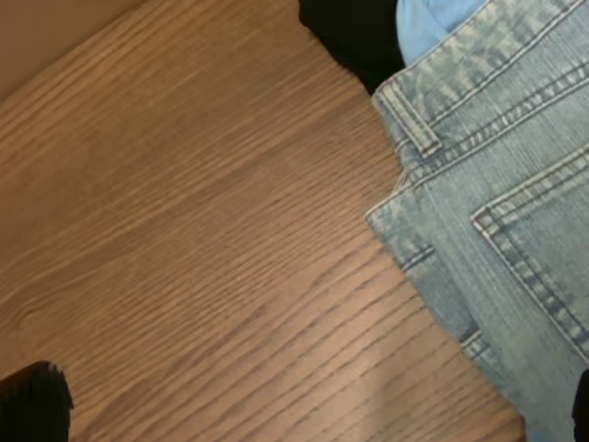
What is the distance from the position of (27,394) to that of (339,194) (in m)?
0.268

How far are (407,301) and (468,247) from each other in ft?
0.184

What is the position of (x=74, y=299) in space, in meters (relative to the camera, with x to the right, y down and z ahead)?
(-0.149, 0.053, 0.377)

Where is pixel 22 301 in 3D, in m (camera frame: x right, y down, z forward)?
(-0.188, 0.055, 0.387)

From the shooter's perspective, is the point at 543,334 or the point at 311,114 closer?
the point at 543,334

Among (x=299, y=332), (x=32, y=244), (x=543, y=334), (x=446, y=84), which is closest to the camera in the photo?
(x=543, y=334)

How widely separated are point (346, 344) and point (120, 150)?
210mm

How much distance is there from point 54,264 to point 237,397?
0.163 m

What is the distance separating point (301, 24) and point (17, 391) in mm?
337

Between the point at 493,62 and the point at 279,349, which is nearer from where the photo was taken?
the point at 493,62

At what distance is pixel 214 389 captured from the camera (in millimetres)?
337

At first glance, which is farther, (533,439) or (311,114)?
(311,114)

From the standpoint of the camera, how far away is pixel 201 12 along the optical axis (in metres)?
0.399

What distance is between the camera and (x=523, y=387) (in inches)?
10.56

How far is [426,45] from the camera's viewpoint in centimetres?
30.1

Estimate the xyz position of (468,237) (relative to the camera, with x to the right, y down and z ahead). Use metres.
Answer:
(0.090, 0.009, 0.278)

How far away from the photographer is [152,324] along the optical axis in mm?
357

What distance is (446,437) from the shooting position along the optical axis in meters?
0.297

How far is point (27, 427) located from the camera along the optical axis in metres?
0.086

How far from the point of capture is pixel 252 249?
0.349 meters

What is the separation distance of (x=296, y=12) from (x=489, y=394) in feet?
0.910

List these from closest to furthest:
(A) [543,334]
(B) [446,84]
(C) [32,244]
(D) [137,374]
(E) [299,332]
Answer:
(A) [543,334] → (B) [446,84] → (E) [299,332] → (D) [137,374] → (C) [32,244]

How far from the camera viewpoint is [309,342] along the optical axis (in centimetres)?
32.8
